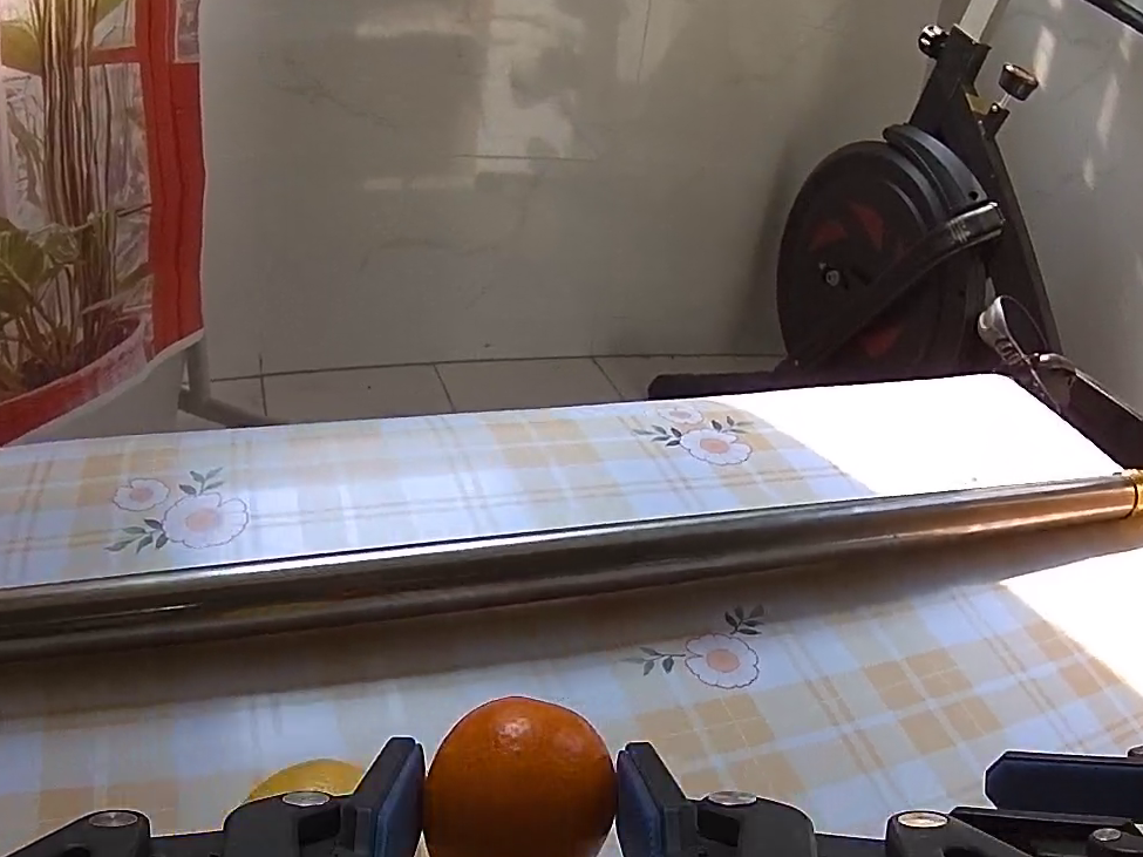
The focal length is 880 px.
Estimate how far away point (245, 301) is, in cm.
131.3
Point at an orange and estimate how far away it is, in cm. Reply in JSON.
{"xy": [521, 783], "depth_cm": 13.5}
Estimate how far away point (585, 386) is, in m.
1.527
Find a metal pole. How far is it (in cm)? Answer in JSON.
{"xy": [260, 598], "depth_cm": 31.1}
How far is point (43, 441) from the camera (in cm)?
93.3
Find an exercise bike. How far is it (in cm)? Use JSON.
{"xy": [905, 249], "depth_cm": 114.6}
